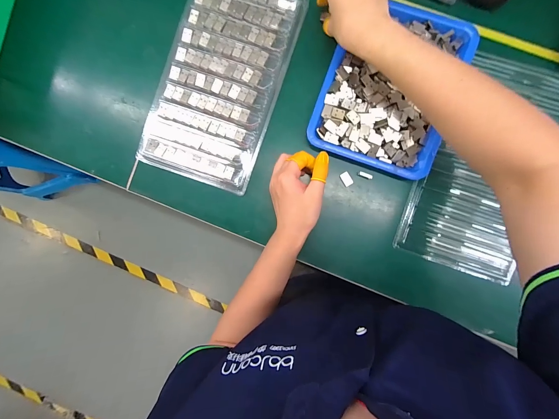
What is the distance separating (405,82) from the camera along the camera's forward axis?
11.15 inches

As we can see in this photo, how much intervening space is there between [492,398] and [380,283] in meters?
0.209

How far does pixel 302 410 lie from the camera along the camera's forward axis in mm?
172

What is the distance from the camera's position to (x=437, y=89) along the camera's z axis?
0.878 ft

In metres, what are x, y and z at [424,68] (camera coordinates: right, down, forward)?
(0.146, -0.142, 0.269)

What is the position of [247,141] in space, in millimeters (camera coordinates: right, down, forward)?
(-46, -99, 387)

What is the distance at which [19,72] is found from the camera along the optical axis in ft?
1.479

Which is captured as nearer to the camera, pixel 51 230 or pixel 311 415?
pixel 311 415

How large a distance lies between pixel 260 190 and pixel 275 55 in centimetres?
19.2

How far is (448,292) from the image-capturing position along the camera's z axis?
0.374 m

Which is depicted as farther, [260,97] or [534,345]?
[260,97]

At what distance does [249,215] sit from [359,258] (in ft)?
0.569

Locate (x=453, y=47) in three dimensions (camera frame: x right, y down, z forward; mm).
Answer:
(235, -219, 361)

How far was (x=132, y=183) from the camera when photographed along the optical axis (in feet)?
1.360

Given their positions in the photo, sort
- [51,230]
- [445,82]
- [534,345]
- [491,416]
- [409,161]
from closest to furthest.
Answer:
[491,416] → [534,345] → [445,82] → [409,161] → [51,230]

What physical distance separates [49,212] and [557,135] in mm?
1658

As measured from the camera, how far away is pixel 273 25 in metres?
0.376

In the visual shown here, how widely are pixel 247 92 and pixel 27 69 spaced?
0.397m

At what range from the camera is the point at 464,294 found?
36.7 centimetres

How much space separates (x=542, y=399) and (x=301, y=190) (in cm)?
25.8

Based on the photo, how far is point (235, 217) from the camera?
405 millimetres

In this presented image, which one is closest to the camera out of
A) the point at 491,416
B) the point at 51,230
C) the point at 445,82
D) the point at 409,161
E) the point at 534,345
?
the point at 491,416

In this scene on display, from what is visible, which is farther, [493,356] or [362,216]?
[362,216]
